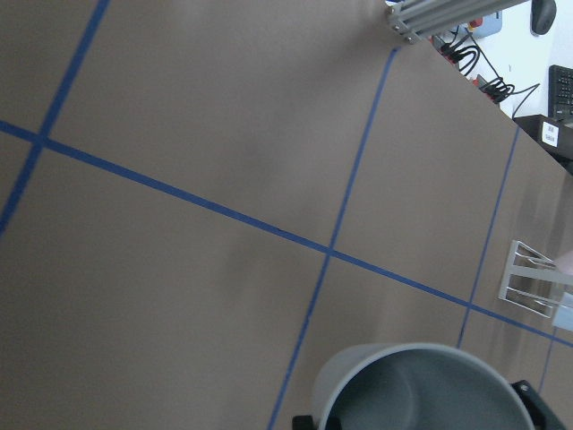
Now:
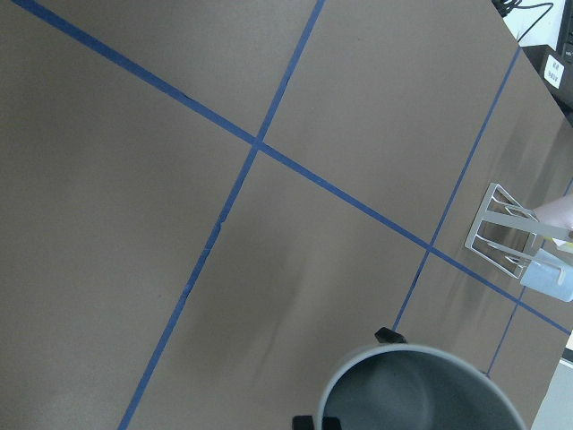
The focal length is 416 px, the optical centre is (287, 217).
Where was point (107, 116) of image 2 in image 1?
[230, 256]
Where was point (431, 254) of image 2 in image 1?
[471, 310]
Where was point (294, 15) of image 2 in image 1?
[346, 152]
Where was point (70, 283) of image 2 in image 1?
[212, 383]
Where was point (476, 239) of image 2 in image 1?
[508, 291]
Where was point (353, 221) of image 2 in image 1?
[405, 296]
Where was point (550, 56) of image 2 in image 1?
[544, 123]
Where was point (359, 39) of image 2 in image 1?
[393, 156]
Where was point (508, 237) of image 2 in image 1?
[534, 286]
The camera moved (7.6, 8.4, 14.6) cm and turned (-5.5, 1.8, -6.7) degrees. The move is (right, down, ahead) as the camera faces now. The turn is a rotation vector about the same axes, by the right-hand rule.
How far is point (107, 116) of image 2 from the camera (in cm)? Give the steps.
Match in image 1: (230, 256)
Lens distortion: small
Without the rotation = (230, 256) rotated by (5.5, -1.8, 6.7) degrees = (215, 208)
Parallax in x = 215 - 107 = 108 px
Pixels from centre = 215 - 287 = -72 px
Depth = (focal length * move right - pixels from centre * move ahead) / parallax = (416 * 7.6 - (-72) * 14.6) / 108 = (3161.6 - (-1051.2)) / 108 = 4212.8 / 108 = 39.0 cm
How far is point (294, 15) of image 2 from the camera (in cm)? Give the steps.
Match in image 1: (346, 152)
Lens distortion: small
Without the rotation = (346, 152) rotated by (5.5, -1.8, 6.7) degrees = (343, 118)
Parallax in y = 118 - 15 = 103 px
Pixels from centre = 118 - 217 = -99 px
Depth = (focal length * move down - pixels from centre * move ahead) / parallax = (416 * 8.4 - (-99) * 14.6) / 103 = (3494.4 - (-1445.4)) / 103 = 4939.8 / 103 = 48.0 cm
